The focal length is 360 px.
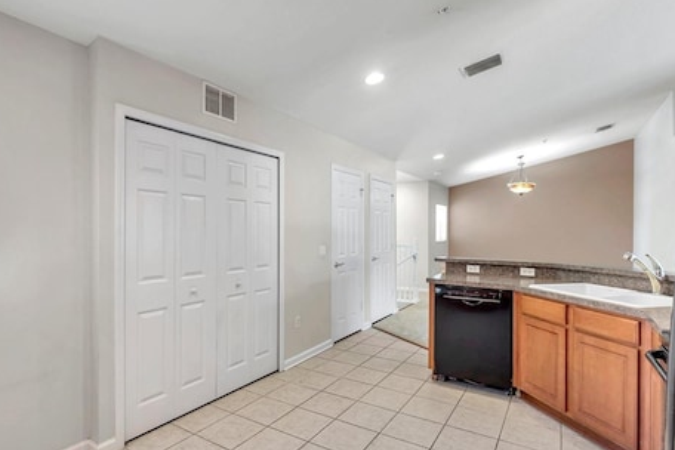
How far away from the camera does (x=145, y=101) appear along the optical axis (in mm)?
2401

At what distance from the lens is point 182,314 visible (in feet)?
8.60

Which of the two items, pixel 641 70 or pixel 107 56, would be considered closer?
pixel 107 56

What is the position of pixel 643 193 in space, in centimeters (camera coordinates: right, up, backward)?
(480, 49, -595)

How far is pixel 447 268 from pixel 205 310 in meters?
2.42

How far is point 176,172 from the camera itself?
2.60 meters

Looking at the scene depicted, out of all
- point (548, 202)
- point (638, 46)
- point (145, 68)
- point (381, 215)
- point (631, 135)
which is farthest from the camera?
point (548, 202)

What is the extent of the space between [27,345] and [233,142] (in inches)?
76.1

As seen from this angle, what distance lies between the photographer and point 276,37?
2336 millimetres

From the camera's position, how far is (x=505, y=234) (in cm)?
873

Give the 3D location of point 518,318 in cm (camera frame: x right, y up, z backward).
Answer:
(144, -76, -294)

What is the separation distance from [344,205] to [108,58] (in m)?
2.81

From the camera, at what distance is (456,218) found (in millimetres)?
9645

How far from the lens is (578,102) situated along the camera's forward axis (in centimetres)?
433

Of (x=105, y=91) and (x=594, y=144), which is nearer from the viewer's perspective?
(x=105, y=91)

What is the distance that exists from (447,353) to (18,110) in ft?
11.5

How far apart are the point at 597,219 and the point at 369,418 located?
677 centimetres

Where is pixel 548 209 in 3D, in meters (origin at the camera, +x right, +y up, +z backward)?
(4.50, 0.32, -8.01)

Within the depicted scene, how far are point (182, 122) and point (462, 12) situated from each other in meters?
1.99

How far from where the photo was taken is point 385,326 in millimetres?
5125

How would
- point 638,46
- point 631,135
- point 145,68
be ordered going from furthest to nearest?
point 631,135, point 638,46, point 145,68

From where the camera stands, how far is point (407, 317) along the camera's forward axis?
563 centimetres

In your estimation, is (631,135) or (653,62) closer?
(653,62)
